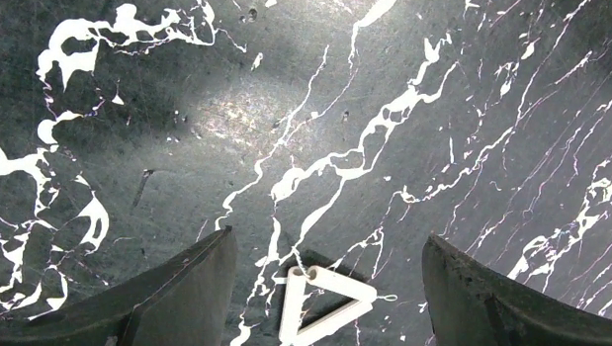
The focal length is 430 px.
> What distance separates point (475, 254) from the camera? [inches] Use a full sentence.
The distance from the camera to point (475, 254) is 11.7 inches.
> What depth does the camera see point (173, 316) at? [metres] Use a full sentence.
Along the camera's viewing axis, point (173, 316) is 0.094 metres out.
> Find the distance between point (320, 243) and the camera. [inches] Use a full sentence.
Point (320, 243) appears at a camera distance of 9.5 inches.
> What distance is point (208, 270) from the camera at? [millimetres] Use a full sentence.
The camera sees point (208, 270) at a depth of 119 millimetres.
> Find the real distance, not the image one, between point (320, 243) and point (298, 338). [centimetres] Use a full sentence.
Taking depth into account, point (320, 243) and point (298, 338) are 6.9 centimetres apart.
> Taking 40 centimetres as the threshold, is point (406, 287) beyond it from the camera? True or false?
false
